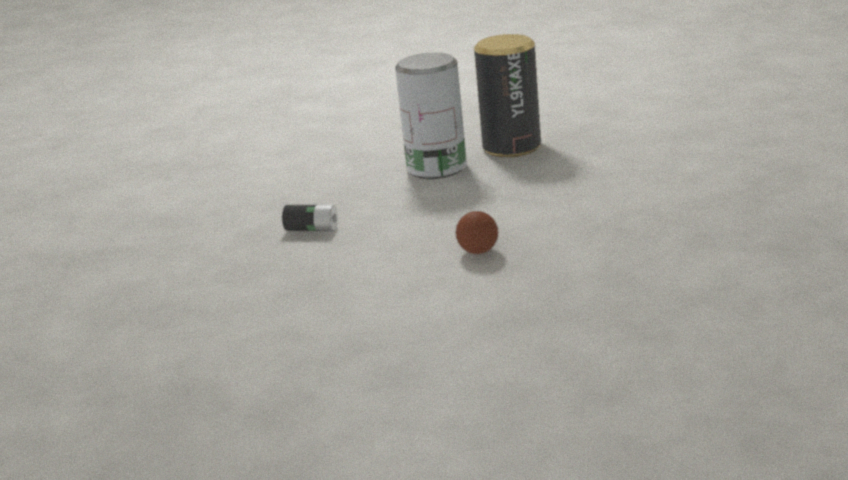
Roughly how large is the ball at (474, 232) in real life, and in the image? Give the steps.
True size ≈ 3.9 cm
Endpoints: (455, 232), (498, 232)
Size in the image = 498 - 455 = 43 px
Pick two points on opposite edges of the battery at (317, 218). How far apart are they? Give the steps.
True size ≈ 5.4 cm
Endpoints: (282, 218), (337, 218)
Size in the image = 337 - 282 = 55 px
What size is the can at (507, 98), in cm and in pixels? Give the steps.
True size ≈ 13.2 cm
Endpoints: (503, 34), (511, 157)
Size in the image = √((511 - 503)² + (157 - 34)²) = 123 px
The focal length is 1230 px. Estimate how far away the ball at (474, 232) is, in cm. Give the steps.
Depth = focal length × true size / size in the image = 1230 × 3.9 / 43 = 111.6 cm
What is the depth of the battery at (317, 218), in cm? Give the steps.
Depth = focal length × true size / size in the image = 1230 × 5.4 / 55 = 120.8 cm
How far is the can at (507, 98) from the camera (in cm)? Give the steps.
Depth = focal length × true size / size in the image = 1230 × 13.2 / 123 = 132.0 cm
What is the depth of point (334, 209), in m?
1.205
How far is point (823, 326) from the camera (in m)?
0.948
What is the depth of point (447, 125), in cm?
127.8
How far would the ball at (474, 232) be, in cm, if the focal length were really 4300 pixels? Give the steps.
Depth = focal length × true size / size in the image = 4300 × 3.9 / 43 = 390.0 cm
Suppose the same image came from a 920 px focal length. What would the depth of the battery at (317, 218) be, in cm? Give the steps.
Depth = focal length × true size / size in the image = 920 × 5.4 / 55 = 90.3 cm
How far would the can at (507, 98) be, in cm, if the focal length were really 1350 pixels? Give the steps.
Depth = focal length × true size / size in the image = 1350 × 13.2 / 123 = 144.9 cm
